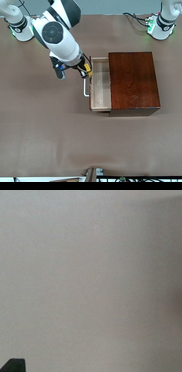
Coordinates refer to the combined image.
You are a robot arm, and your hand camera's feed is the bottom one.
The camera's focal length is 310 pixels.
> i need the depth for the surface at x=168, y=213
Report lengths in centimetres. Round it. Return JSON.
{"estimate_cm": 59}
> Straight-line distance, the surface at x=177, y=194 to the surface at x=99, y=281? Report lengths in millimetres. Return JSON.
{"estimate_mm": 235}
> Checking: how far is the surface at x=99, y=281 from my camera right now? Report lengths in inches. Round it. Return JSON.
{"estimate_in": 26}
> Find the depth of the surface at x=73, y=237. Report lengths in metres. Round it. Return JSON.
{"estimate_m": 0.64}
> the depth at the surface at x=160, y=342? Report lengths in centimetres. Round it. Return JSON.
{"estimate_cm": 65}
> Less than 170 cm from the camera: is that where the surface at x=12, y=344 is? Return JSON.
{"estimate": true}
